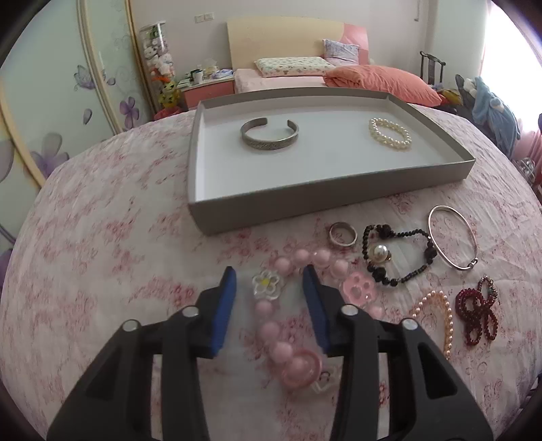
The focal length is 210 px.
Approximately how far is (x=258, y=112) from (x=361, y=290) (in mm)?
260

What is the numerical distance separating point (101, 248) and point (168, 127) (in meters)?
0.220

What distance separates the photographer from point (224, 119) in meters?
0.259

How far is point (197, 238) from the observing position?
14.8 centimetres

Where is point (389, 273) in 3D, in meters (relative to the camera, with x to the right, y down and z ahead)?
(0.082, 0.036, 0.123)

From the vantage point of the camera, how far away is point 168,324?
0.066 meters

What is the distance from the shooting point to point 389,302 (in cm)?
11.1

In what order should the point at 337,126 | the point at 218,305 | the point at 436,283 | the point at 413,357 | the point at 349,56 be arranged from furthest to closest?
the point at 349,56
the point at 337,126
the point at 436,283
the point at 218,305
the point at 413,357

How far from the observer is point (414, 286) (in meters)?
0.115

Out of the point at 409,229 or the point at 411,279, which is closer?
the point at 411,279

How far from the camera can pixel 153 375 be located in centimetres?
8.6

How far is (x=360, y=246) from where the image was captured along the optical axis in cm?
13.8

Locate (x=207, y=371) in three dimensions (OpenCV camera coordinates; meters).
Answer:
(-0.036, 0.085, 0.091)

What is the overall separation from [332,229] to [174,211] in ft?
0.424

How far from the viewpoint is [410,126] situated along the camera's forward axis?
25.5 cm

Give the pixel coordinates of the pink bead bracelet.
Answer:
(271,331)

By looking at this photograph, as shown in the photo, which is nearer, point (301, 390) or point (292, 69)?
point (301, 390)

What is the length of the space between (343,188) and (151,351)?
0.482ft
